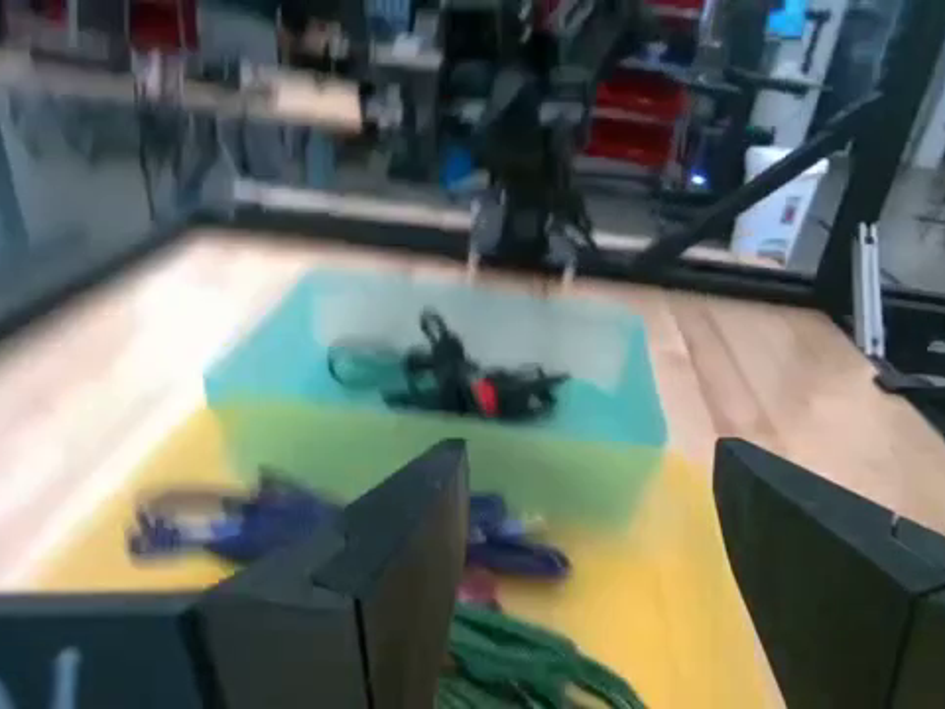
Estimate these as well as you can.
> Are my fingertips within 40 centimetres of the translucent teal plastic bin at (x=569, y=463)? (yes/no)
Yes
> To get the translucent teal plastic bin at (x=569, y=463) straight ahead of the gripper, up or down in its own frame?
Down
